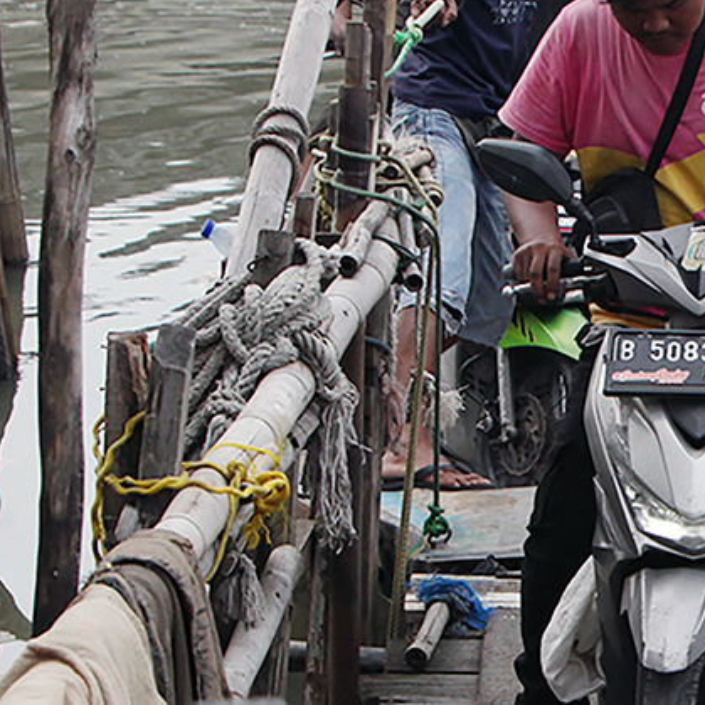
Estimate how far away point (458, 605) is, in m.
9.020
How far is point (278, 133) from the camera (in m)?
8.383
